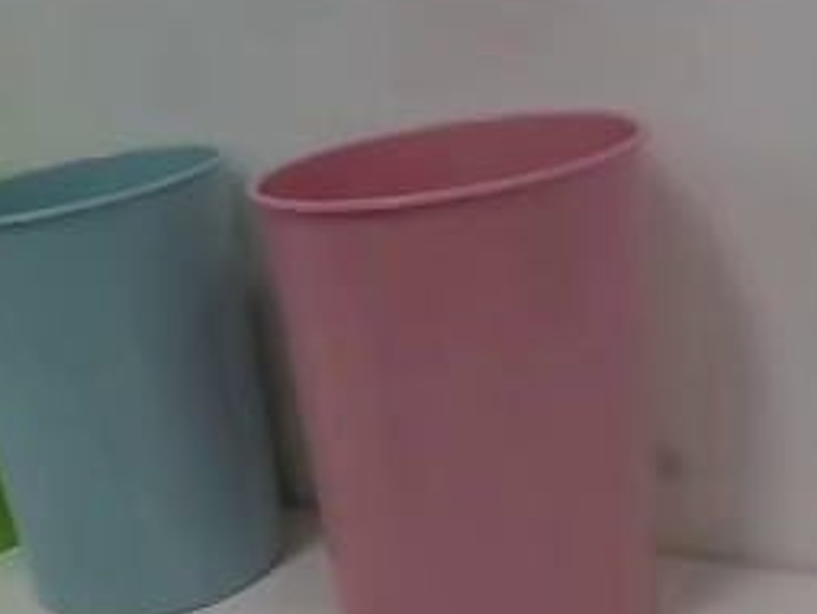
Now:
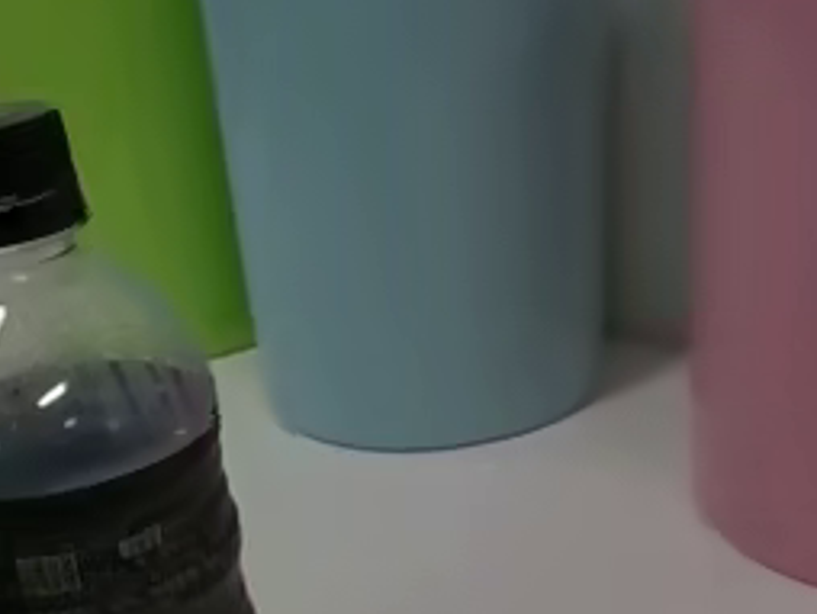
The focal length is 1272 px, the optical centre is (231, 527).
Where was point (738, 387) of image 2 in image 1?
[347, 564]
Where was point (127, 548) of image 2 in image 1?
out of view
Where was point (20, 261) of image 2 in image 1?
out of view
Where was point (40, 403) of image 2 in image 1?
out of view
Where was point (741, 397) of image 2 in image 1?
[350, 570]
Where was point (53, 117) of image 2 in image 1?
out of view
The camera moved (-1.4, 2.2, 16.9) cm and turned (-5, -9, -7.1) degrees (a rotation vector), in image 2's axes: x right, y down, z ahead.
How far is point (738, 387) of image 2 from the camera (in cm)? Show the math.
In image 1: (347, 564)
Lens distortion: small
Without the rotation = (347, 564) rotated by (5, 9, 7.1) degrees = (554, 480)
Shift in x = 554 - 738 = -184 px
Pixels from centre = 554 - 231 = 323 px
Depth = (focal length * move right - pixels from centre * move ahead) / shift = (1272 * (-1.4) - 323 * 16.9) / (-184) = (-1780.8 - 5458.7) / (-184) = -7239.5 / (-184) = 39.3 cm
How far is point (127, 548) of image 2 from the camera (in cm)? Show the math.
In image 1: out of view, so can't triangulate
Estimated depth: about 24.6 cm
